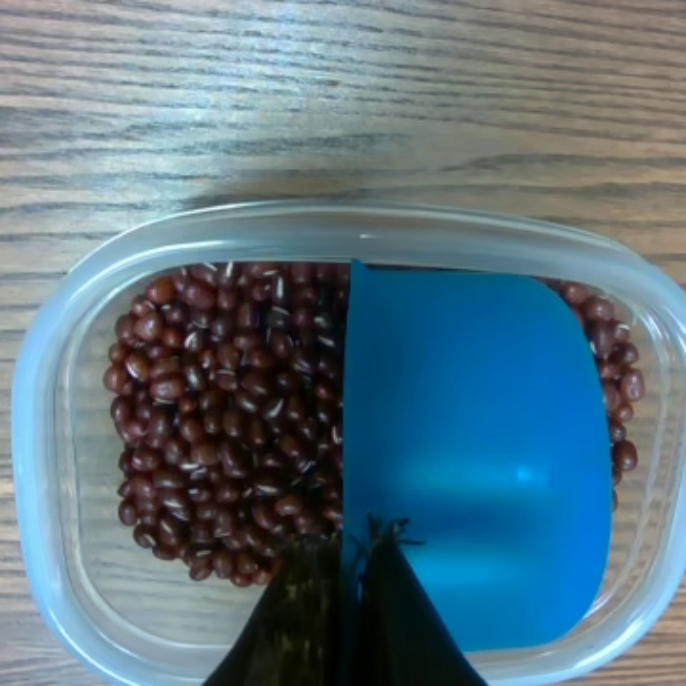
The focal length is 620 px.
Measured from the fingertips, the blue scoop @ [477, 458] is 36 mm away.
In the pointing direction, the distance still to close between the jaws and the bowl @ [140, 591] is 92 mm.
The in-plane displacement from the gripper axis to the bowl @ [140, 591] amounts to 80 mm to the left and 104 mm down.
